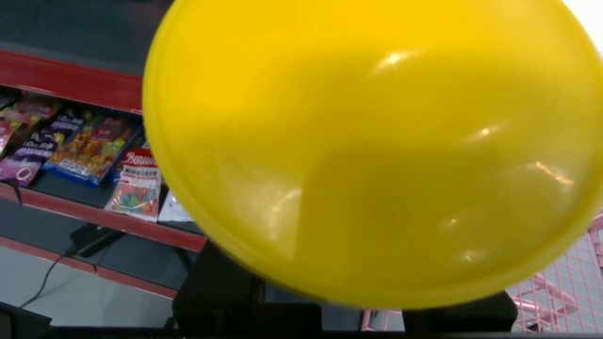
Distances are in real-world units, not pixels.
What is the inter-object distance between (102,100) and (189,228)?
39.3 cm

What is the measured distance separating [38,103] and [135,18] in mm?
712

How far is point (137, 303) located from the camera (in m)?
1.033

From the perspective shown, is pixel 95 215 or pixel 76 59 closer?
pixel 76 59

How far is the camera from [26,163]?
74.8 cm

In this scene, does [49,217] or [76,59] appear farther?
[49,217]

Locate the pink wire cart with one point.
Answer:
(565,292)

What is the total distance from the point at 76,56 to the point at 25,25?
0.360ft

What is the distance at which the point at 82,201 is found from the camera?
0.699 metres

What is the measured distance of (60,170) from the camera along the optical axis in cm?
72.4

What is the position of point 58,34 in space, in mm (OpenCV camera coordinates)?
(-280, -158, 357)

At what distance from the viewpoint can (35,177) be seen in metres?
0.733

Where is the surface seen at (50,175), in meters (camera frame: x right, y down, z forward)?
(-0.597, 0.013, 0.736)

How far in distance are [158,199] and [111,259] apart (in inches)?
20.42

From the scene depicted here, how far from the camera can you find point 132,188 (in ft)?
2.285

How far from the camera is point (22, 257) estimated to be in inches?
43.48

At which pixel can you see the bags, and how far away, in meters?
[94,150], 0.752 meters

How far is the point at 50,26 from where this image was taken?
36.9 cm
